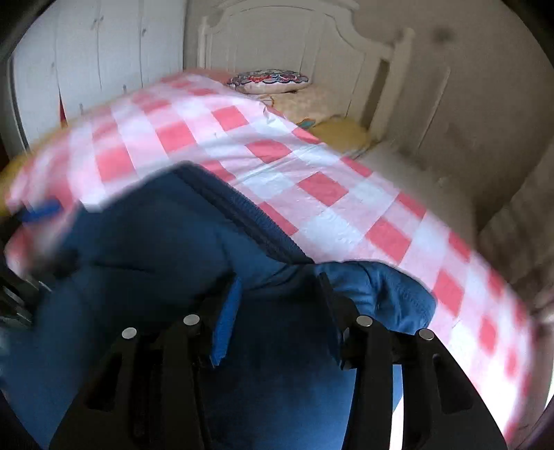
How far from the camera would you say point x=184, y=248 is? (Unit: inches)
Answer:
4.8 inches
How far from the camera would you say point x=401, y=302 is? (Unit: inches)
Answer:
4.9 inches
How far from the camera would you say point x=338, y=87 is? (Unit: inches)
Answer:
33.8 inches
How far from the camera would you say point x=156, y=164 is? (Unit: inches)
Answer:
10.8 inches
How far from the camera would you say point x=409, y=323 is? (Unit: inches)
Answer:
4.6 inches
